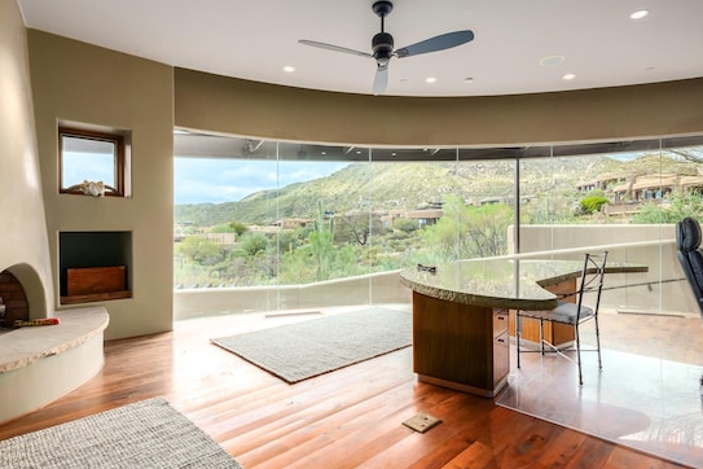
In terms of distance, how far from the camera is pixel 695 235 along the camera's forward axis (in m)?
2.74

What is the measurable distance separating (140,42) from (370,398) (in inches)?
152

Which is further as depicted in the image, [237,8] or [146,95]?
[146,95]

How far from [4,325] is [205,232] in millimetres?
2232

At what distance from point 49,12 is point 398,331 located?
4386 millimetres

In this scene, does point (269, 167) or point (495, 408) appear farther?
point (269, 167)

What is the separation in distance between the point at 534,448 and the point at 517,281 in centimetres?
102

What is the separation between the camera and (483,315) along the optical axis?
109 inches

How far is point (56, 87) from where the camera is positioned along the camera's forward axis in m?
3.81

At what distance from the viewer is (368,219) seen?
6.07 meters

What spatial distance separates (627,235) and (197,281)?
19.1ft

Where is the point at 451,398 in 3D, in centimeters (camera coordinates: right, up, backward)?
(70, -115, -280)

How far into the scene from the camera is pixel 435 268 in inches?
132

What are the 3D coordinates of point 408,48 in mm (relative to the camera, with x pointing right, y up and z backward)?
(428, 1392, -2971)

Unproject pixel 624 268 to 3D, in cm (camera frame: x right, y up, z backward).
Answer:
(221, -28, -319)

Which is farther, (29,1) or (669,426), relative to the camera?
(29,1)

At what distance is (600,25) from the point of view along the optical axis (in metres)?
3.45

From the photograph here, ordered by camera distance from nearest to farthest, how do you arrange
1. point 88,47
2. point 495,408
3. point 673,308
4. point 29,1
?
1. point 495,408
2. point 29,1
3. point 88,47
4. point 673,308

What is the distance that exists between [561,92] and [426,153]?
78.5 inches

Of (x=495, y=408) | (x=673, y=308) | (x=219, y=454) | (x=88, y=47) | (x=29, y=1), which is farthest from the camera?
(x=673, y=308)

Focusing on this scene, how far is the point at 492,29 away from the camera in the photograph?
354 cm

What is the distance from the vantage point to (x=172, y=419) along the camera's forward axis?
255 centimetres

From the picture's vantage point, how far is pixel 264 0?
10.2ft
